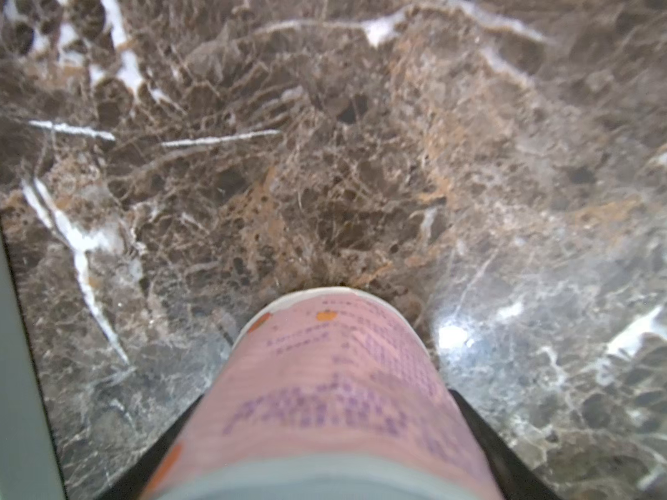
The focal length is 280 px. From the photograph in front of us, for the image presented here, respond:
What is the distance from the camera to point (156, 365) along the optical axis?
109 millimetres

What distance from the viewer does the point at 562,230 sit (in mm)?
91

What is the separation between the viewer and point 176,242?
9.9 cm

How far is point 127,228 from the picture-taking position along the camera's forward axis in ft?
0.323

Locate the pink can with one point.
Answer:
[331,390]

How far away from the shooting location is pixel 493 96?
0.084 metres

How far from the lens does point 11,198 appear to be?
9.9cm

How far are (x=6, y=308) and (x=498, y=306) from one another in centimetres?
18.0

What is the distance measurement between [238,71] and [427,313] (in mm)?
97

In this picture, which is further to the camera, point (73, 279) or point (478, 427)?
point (73, 279)

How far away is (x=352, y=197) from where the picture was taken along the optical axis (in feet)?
0.302

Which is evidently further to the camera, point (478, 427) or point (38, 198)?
point (38, 198)

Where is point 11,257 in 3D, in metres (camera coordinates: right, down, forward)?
(-0.122, 0.003, 0.104)

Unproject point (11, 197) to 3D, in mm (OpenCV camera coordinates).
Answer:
(-117, -18, 99)

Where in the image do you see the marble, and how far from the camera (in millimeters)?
[455,336], 100 millimeters

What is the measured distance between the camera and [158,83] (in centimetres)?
8.8

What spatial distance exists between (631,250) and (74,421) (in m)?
0.217

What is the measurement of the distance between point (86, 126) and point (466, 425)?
0.142 meters

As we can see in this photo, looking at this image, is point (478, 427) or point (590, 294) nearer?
point (478, 427)
